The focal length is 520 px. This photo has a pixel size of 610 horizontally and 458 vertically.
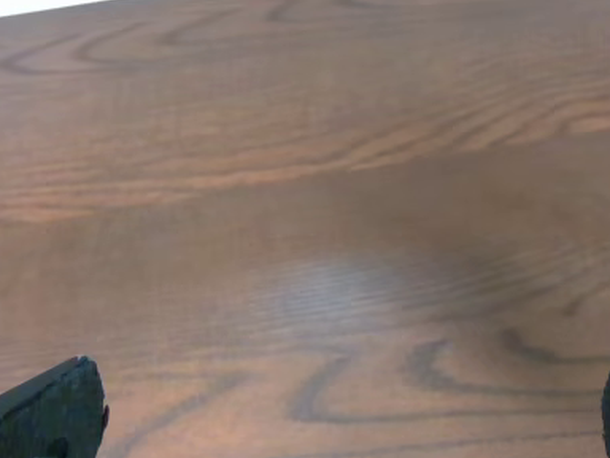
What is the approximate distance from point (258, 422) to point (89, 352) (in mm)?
154

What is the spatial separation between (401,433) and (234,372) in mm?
135

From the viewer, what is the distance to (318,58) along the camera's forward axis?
23.11 inches

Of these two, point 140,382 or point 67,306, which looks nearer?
point 140,382

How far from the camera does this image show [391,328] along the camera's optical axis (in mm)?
411

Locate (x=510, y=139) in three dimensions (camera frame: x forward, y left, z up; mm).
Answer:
(492, -204, 89)

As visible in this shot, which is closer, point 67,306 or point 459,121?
point 67,306

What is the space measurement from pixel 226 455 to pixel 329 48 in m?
0.437

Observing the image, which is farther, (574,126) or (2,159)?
(2,159)

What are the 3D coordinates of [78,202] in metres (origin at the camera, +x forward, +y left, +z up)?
(0.520, 0.219, 0.026)

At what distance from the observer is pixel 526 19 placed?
1.902 ft

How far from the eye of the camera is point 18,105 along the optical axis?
0.606 metres

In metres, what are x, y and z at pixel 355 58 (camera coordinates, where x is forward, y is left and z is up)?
(0.580, -0.058, 0.195)

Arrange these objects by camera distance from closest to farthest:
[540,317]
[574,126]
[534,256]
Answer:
[540,317], [534,256], [574,126]

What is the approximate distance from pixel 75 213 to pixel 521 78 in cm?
47.7

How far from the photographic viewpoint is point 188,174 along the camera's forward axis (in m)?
0.520

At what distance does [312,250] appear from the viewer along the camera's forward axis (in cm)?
45.8

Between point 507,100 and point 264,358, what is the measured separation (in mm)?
354

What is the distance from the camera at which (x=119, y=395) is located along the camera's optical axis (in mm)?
414

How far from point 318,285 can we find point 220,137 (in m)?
0.201

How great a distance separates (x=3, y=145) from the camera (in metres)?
0.574

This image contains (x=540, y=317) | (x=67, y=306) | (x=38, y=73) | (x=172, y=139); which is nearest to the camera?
(x=540, y=317)

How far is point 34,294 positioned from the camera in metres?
0.471
